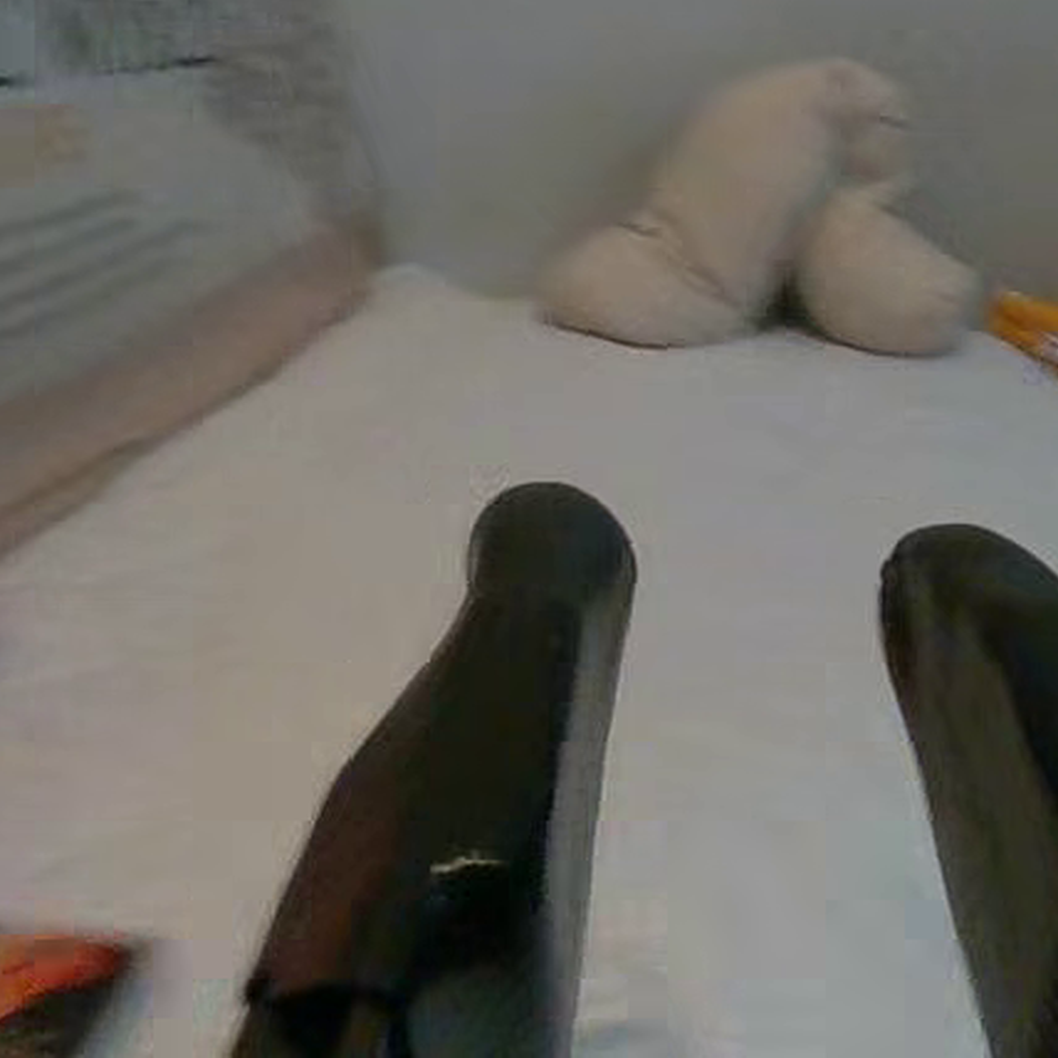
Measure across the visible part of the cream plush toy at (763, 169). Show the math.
True size ≈ 26.1 cm
Endpoints: (759, 321), (766, 71)
Apparent size = √((766 - 759)² + (321 - 71)²) = 250 px
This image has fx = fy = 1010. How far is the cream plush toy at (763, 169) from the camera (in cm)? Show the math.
Distance = focal length · true size / apparent size = 1010 · 26.1 / 250 = 105.4 cm
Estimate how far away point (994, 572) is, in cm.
9.2
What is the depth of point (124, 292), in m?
0.750
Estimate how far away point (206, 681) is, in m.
0.500
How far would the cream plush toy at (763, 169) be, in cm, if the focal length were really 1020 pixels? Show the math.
Distance = focal length · true size / apparent size = 1020 · 26.1 / 250 = 106.5 cm
